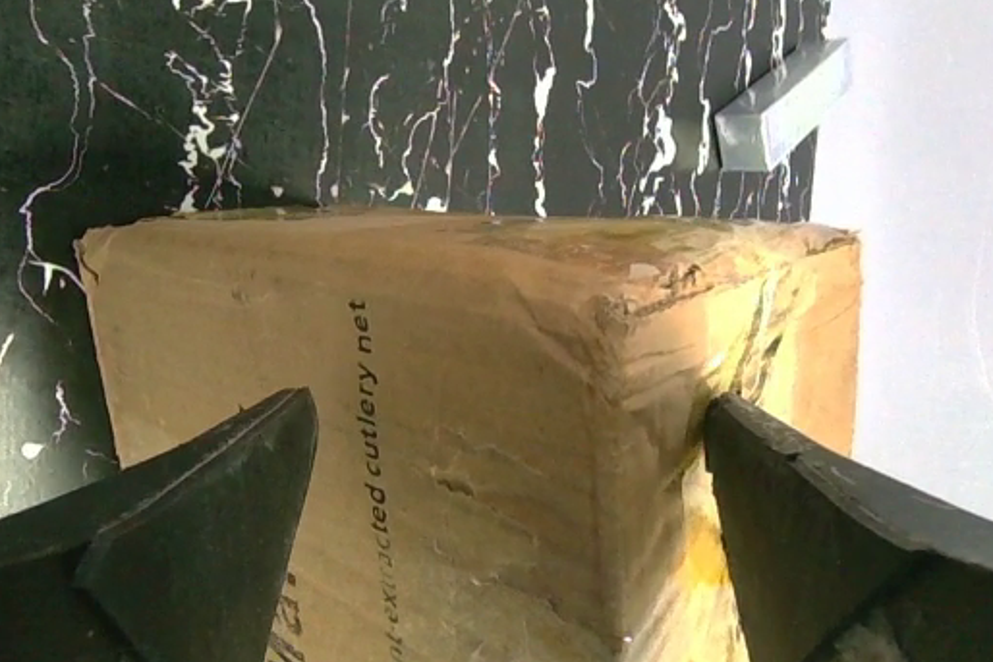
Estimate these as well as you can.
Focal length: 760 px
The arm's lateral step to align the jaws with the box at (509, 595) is 0.1 cm to the right.
